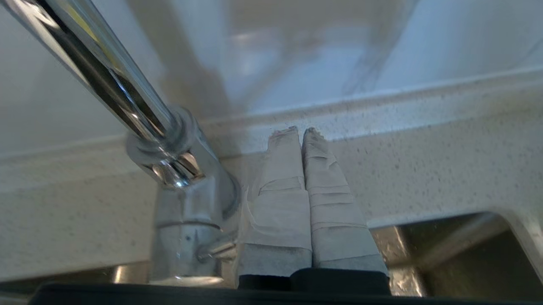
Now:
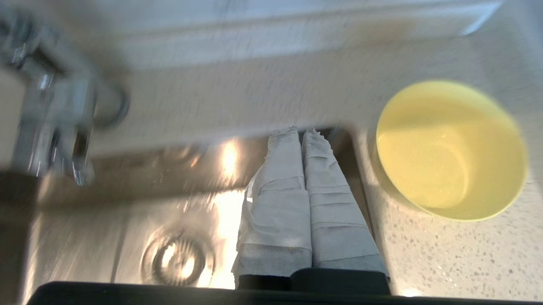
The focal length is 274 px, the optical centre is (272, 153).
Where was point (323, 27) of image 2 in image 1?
[456, 99]
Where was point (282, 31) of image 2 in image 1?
[410, 106]
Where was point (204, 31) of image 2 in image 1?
[326, 111]
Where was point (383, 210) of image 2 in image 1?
out of view
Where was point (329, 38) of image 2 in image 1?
[462, 110]
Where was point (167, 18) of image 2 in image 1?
[291, 100]
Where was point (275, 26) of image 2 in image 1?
[403, 101]
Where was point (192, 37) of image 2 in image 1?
[312, 117]
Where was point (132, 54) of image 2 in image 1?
[246, 137]
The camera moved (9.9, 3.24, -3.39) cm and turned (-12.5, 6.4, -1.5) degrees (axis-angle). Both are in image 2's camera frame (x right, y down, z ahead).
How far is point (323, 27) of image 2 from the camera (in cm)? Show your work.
Same point in image 1: (456, 99)
Lens distortion: small
Without the rotation = (456, 99) rotated by (12.5, -6.4, 1.5) degrees = (427, 44)
Parallax in x = 427 - 323 = 104 px
Pixels from centre = 427 - 272 = 155 px
Depth = (focal length × move right - pixels from centre × move ahead) / parallax = (274 × 9.9 - 155 × (-3.39)) / 104 = (2712.6 - (-525.45)) / 104 = 3238.05 / 104 = 31.1 cm
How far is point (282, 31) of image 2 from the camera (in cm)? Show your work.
Same point in image 1: (410, 106)
Lens distortion: small
Without the rotation = (410, 106) rotated by (12.5, -6.4, 1.5) degrees = (382, 48)
Parallax in x = 382 - 282 = 100 px
Pixels from centre = 382 - 272 = 110 px
Depth = (focal length × move right - pixels from centre × move ahead) / parallax = (274 × 9.9 - 110 × (-3.39)) / 100 = (2712.6 - (-372.9)) / 100 = 3085.5 / 100 = 30.9 cm
